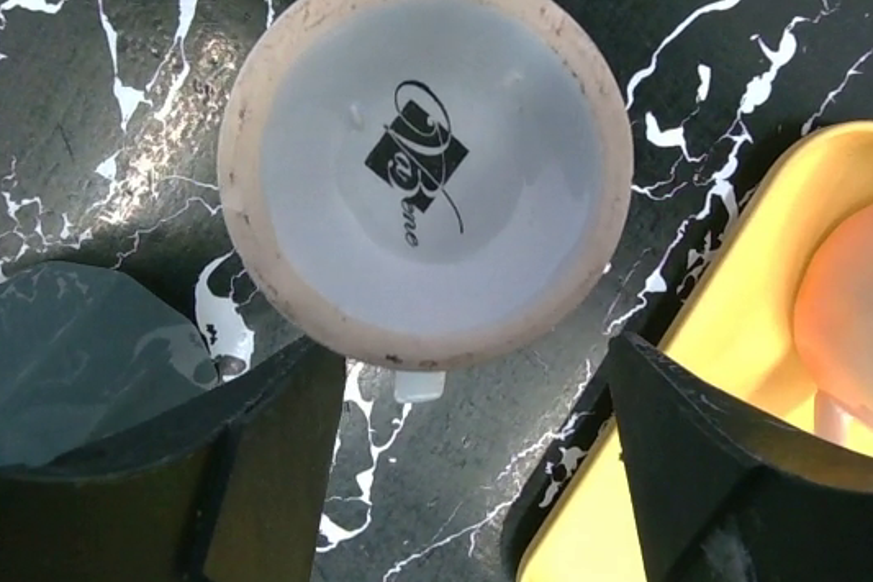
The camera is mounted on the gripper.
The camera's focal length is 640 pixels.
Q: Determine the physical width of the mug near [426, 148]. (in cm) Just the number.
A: 6.4
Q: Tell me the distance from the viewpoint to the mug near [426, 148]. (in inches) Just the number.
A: 4.2
